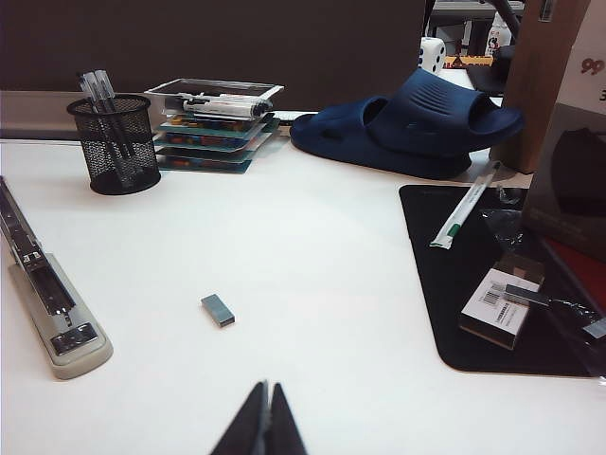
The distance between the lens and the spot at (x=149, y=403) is 26.6 centimeters.
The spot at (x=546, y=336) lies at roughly 30.9 centimeters from the camera.
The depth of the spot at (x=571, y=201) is 38.5 centimeters.
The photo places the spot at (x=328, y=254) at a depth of 40.6 centimeters.
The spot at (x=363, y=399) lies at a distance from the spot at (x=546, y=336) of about 14.5 centimeters.
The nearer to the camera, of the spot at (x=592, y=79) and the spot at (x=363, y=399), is the spot at (x=363, y=399).
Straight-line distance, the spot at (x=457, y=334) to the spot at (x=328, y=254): 14.0 centimeters.
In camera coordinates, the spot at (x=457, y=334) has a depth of 31.2 centimeters.
